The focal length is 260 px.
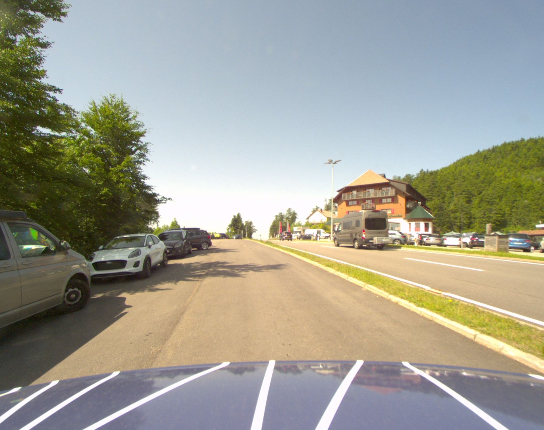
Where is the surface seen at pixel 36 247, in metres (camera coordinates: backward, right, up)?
(-4.72, -4.28, -0.60)

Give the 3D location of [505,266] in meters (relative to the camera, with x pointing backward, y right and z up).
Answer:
(-10.03, 9.15, -2.02)

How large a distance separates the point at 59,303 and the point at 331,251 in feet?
51.1

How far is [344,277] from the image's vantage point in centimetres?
763

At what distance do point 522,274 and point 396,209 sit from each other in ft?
208

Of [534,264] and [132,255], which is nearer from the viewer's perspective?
[132,255]

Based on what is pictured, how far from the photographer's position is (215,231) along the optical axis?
206 feet

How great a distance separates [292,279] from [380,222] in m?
11.1

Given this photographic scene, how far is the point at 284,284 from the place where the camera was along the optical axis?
24.3 feet

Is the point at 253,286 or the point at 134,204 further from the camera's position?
the point at 134,204

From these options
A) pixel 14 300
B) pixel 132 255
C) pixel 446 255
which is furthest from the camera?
pixel 446 255

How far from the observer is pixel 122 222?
14398 millimetres

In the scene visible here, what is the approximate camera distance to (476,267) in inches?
379

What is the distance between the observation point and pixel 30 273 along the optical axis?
13.8 ft

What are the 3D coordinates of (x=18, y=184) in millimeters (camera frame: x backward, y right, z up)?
(-8058, -7729, 919)

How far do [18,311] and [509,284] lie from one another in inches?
413

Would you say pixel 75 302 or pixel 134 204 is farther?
pixel 134 204

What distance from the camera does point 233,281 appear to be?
8.12m

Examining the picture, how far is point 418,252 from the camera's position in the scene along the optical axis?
632 inches

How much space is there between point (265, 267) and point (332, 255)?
572 cm

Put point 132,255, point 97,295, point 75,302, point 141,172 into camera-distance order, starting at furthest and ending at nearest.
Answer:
1. point 141,172
2. point 132,255
3. point 97,295
4. point 75,302

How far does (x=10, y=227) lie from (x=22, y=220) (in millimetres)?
5082

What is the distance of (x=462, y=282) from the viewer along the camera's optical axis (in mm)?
7215
